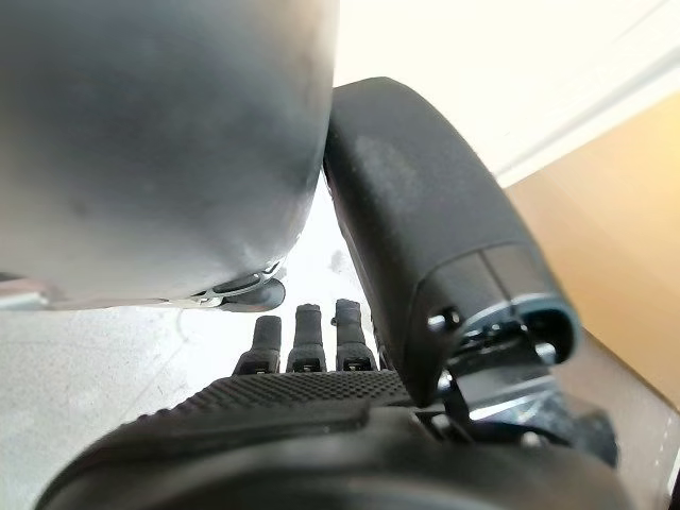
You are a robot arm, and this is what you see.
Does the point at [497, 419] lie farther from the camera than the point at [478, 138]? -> No.
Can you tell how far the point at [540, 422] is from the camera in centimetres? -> 4.6 centimeters.
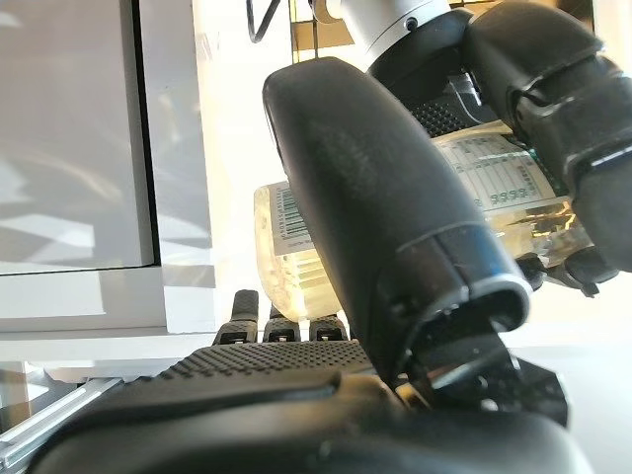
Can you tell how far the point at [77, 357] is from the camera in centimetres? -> 22.9 centimeters.
